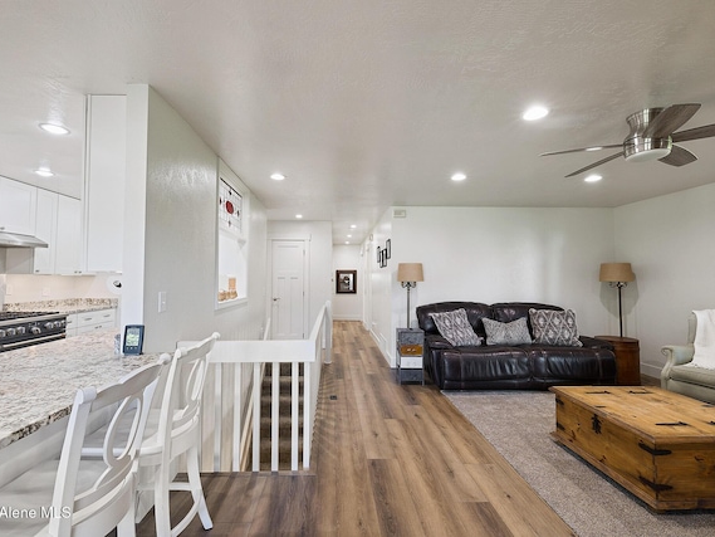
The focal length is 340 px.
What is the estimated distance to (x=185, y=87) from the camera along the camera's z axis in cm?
195

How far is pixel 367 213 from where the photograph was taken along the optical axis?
5.90m

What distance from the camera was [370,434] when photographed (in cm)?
295

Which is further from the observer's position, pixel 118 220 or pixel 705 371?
pixel 705 371

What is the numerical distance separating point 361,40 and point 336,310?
945 cm

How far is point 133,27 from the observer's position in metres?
1.45

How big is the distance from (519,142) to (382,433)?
2.73 metres

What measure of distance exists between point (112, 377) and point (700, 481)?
3148 millimetres

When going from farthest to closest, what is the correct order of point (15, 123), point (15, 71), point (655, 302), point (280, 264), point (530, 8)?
point (280, 264)
point (655, 302)
point (15, 123)
point (15, 71)
point (530, 8)

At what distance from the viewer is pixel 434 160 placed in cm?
329

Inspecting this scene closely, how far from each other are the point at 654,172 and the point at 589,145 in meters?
1.47

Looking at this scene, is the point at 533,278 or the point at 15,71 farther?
the point at 533,278

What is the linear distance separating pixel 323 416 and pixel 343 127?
266cm

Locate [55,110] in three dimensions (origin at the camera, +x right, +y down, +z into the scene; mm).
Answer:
(-1993, -1044, 2142)

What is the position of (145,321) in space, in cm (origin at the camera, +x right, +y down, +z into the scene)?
(-120, 30, 186)

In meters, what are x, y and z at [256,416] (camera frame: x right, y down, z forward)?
(-0.70, 1.03, 2.32)

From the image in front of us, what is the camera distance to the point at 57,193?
4.05m

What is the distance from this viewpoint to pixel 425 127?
100 inches

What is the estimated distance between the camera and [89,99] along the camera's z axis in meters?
1.99

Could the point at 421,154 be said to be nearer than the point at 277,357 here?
No

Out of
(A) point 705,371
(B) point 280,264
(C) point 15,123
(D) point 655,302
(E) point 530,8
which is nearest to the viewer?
(E) point 530,8

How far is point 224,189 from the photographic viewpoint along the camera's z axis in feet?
12.2

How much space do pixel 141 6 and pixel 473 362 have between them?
4.13 m
